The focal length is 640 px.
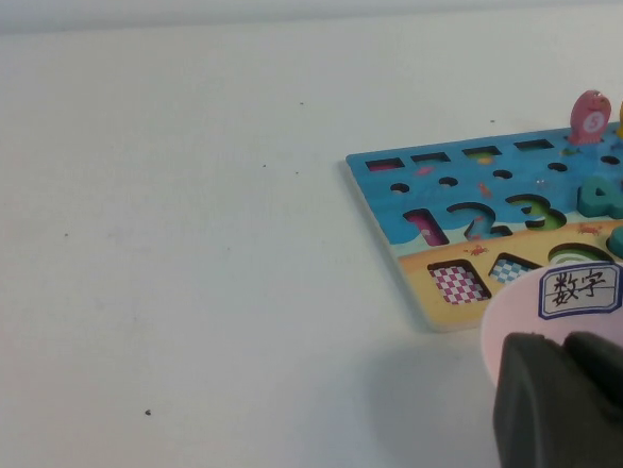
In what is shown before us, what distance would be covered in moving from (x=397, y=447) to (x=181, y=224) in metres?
0.205

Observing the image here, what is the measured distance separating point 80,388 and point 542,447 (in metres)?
0.259

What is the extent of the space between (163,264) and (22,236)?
0.096m

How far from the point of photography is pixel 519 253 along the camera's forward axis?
0.366 meters

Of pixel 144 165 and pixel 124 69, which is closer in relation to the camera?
pixel 144 165

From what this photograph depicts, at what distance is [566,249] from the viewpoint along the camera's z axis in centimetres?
37.2

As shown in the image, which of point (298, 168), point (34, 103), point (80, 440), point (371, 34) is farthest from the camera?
point (371, 34)

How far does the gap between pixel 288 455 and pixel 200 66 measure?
45.8cm

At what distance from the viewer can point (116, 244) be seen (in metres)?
0.389

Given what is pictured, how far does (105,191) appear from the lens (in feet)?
1.444

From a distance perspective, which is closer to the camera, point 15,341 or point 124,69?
point 15,341

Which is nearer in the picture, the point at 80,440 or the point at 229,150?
the point at 80,440

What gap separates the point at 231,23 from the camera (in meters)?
0.742

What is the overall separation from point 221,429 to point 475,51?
498mm

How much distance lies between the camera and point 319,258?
37.3cm

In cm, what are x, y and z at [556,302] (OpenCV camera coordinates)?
(10.8, 3.0, 28.5)

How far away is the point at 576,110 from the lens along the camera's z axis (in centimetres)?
46.7

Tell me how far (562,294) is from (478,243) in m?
0.094

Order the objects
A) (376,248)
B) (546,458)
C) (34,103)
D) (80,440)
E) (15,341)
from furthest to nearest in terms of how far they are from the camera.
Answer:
1. (34,103)
2. (376,248)
3. (15,341)
4. (80,440)
5. (546,458)

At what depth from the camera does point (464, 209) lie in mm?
408

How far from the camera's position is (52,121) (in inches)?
20.98

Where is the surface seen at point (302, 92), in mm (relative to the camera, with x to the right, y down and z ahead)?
(-8, -126, 577)

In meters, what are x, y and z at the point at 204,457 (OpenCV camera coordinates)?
(-0.044, 0.091, 0.264)
